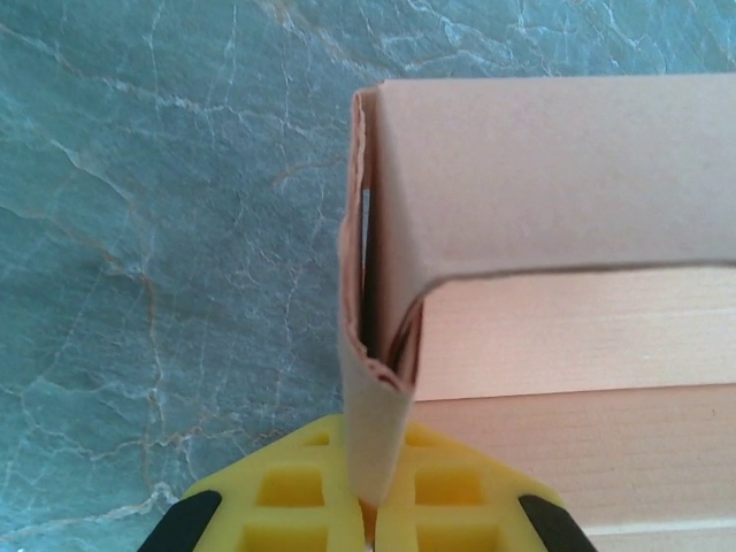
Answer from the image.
How far is the surface at 519,477 from me, looking through this camera? I need it in cm. Reply in plain English.
Answer: 6.7 cm, roughly.
how far is it the surface at 108,384 to the surface at 181,132
I need it in cm. Reply in plain English.
Answer: They're about 7.8 cm apart.
is the camera less than 6 cm away from the surface at 258,296
Reply YES or NO.
Answer: NO
What depth would a depth sensor at the camera report for the surface at 155,44? I need it in cm. Reply in plain English.
Answer: Somewhere near 13.7 cm.
Work out whether the surface at 108,384 or the surface at 336,469 is the more distant one. Reply in plain English.
Answer: It would be the surface at 108,384.
What is the distance between the camera and the surface at 108,427? I need it in cm. Reply in plain English.
Answer: Roughly 12.7 cm.
How far away does the surface at 181,132 sit from the point where this was shot? I need it in cm. Reply in plain English.
Answer: Maybe 13.9 cm.
how far apart the surface at 258,296 and the surface at 108,427
I need it in cm. Reply in plain English.
Answer: Just about 5.7 cm.
